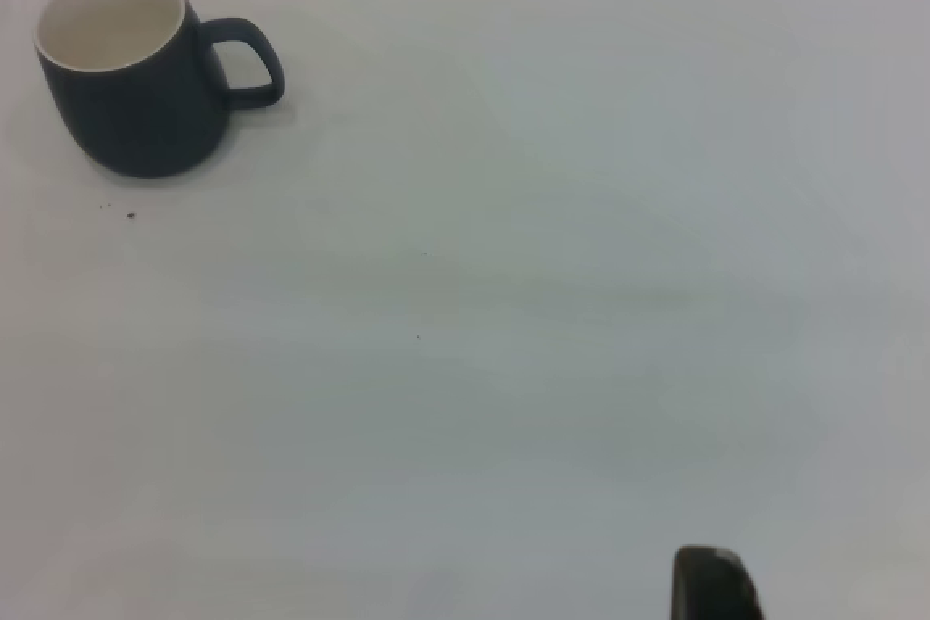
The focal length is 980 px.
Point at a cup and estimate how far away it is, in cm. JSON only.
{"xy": [144, 97], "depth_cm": 51.4}
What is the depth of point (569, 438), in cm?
49.2
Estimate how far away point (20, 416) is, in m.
0.50
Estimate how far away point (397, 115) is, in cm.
59.0
